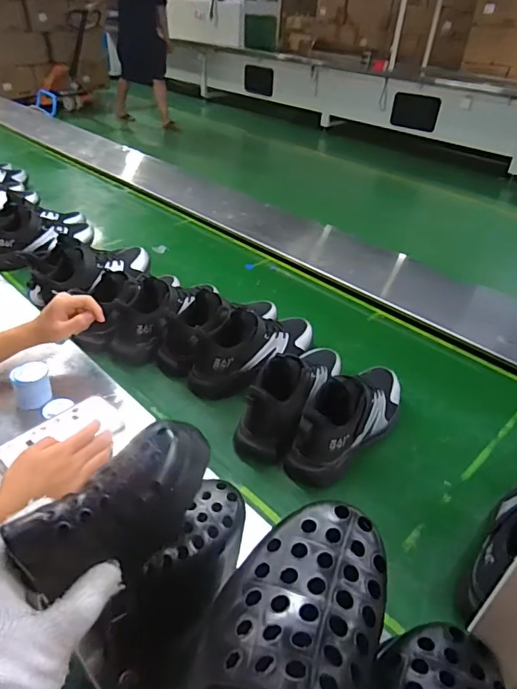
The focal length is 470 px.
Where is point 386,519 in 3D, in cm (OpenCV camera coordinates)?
(16.9, 23.1, 62.0)

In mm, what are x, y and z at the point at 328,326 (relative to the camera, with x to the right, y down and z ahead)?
(154, -40, 1029)

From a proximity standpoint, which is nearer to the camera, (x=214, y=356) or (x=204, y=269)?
(x=214, y=356)

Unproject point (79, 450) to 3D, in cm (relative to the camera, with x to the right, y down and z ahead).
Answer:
(-23.0, 13.6, 60.2)

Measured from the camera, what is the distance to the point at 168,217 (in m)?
1.443

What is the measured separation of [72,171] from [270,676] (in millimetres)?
1943

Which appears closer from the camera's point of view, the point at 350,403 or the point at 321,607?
the point at 321,607

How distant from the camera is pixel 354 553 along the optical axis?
28.7 cm

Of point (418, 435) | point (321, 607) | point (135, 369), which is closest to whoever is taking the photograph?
point (321, 607)

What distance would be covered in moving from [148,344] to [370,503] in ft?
1.530

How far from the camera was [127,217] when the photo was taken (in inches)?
57.51

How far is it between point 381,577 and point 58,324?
2.032 feet

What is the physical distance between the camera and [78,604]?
12.31 inches

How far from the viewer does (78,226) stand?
1239 mm

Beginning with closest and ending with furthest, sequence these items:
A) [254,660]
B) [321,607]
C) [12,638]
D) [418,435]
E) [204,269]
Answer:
[254,660] < [321,607] < [12,638] < [418,435] < [204,269]

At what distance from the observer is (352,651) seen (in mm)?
240

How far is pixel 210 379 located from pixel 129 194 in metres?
1.112

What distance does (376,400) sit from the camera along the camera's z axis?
708 mm

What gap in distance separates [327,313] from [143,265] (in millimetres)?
425

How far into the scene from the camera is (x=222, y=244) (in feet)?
4.243

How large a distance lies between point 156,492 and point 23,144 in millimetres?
2114

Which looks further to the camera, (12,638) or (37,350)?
(37,350)

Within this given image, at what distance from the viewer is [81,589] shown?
0.318 metres
